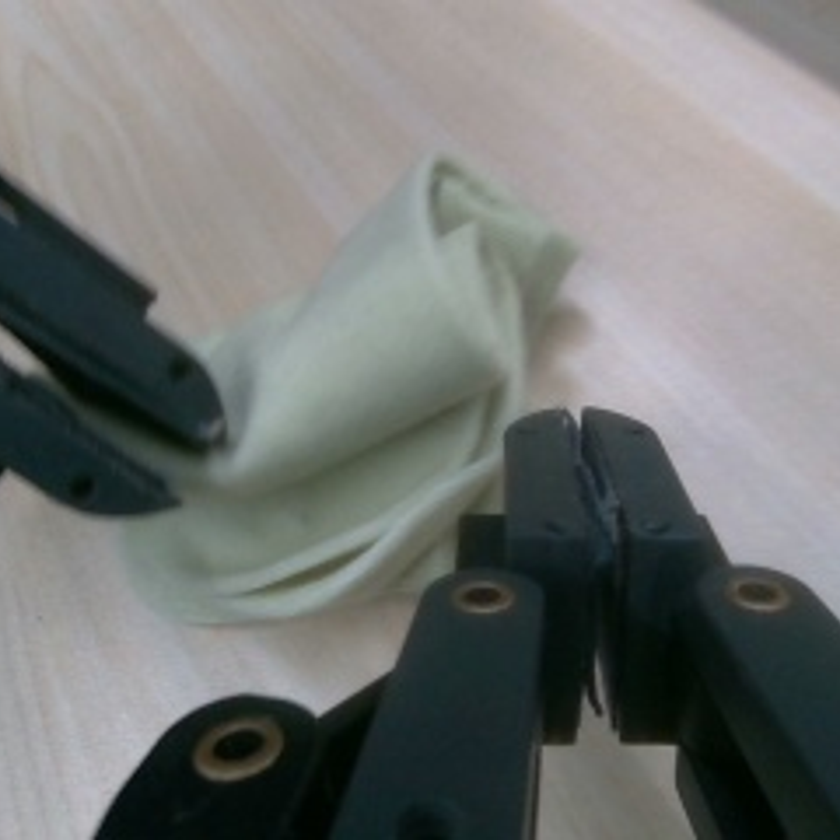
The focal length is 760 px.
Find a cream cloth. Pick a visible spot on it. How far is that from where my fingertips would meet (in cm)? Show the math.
Where the fingertips would meet: at (562, 464), depth: about 11.2 cm
Cream cloth: at (365, 376), depth: about 10.1 cm
Forward = object depth - fingertip depth = 10.1 - 11.2 = -1.1 cm
Right of the fingertips: about -2.7 cm
Down from the fingertips: about -1.2 cm
Total distance = sqrt(forward^2 + right^2 + down^2) = sqrt((-1.1)^2 + (-2.7)^2 + (-1.2)^2) = 3.2 cm
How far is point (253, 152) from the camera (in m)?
0.194
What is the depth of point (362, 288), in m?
0.099
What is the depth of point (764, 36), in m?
0.176
